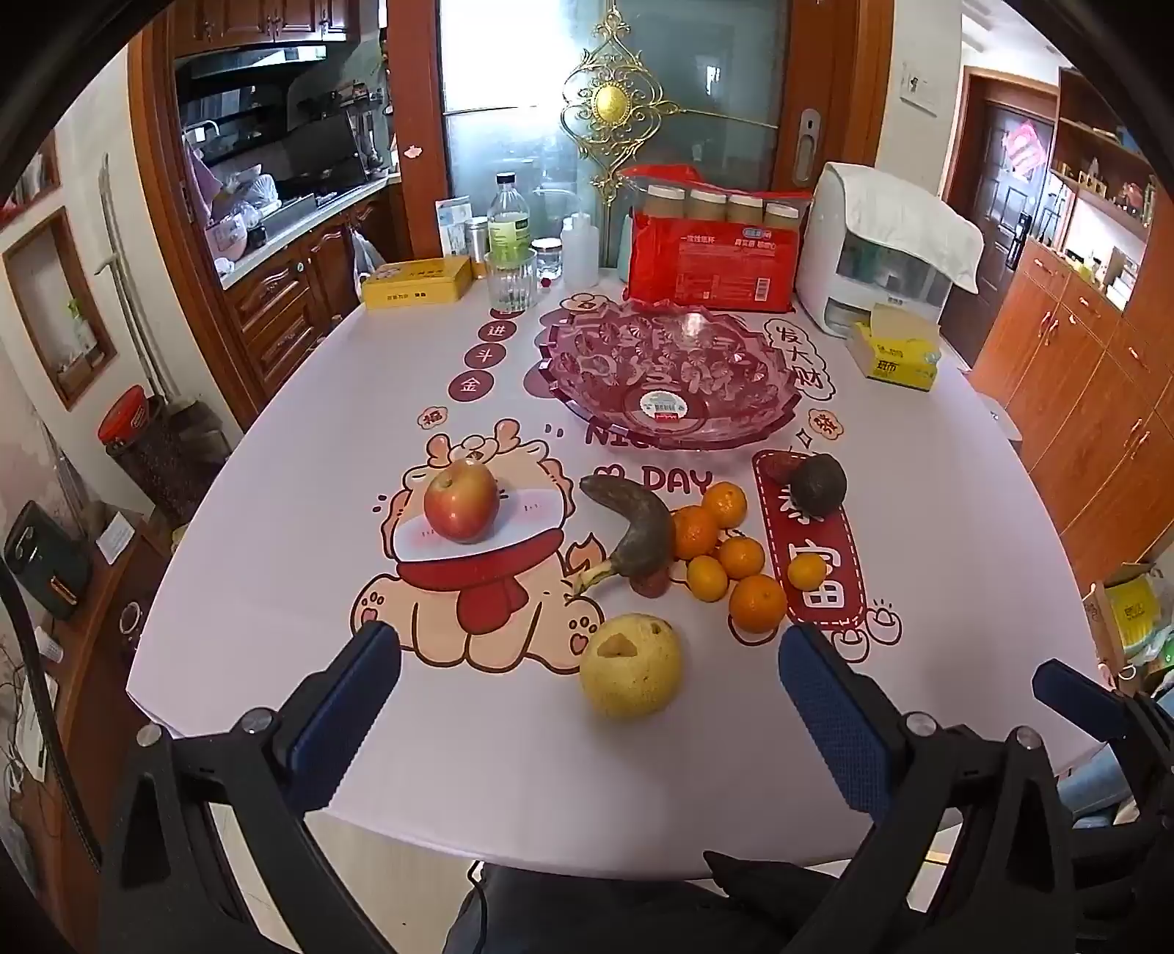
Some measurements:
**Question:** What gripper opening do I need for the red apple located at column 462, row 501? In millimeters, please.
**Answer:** around 66 millimeters

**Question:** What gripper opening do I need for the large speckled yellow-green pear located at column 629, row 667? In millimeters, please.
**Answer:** around 65 millimeters

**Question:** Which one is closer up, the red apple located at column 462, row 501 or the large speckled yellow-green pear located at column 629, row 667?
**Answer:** the large speckled yellow-green pear

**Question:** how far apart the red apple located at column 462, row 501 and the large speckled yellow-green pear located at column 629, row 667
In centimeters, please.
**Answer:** around 18.4 centimeters

